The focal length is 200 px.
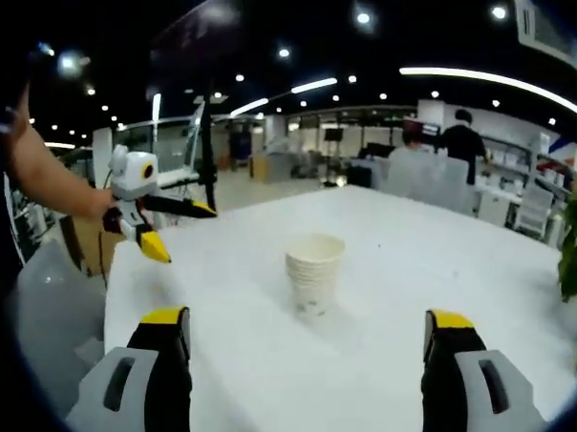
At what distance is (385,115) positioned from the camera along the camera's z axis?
4521mm

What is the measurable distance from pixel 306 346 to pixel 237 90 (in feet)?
18.563

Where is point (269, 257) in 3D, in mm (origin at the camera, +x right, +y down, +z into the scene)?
(-40, 88, 427)

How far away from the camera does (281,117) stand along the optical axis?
17.167 ft

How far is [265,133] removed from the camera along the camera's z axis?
17.629 ft

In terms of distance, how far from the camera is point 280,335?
0.232 metres

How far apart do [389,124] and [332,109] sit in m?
1.617

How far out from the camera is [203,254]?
0.436m

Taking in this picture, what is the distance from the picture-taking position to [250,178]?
557.3 centimetres

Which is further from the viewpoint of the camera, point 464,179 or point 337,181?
point 337,181

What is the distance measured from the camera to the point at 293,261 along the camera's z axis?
22.7 cm

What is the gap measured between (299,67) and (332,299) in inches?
177.94

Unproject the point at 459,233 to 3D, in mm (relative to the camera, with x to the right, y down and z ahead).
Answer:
(571, 53, 501)

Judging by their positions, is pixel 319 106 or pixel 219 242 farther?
pixel 319 106

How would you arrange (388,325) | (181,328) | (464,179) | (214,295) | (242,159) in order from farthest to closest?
1. (242,159)
2. (464,179)
3. (214,295)
4. (388,325)
5. (181,328)

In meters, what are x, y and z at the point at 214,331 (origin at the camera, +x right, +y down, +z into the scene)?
(-0.105, 0.157, 0.233)

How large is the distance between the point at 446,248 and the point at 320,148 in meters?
5.304

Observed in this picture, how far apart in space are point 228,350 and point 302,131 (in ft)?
18.664

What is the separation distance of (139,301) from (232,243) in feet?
0.890

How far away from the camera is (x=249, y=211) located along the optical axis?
2.400 feet

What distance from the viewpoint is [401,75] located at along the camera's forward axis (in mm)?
3021

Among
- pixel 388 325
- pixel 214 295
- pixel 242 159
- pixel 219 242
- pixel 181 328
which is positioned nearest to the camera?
pixel 181 328

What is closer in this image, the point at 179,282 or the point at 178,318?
the point at 178,318
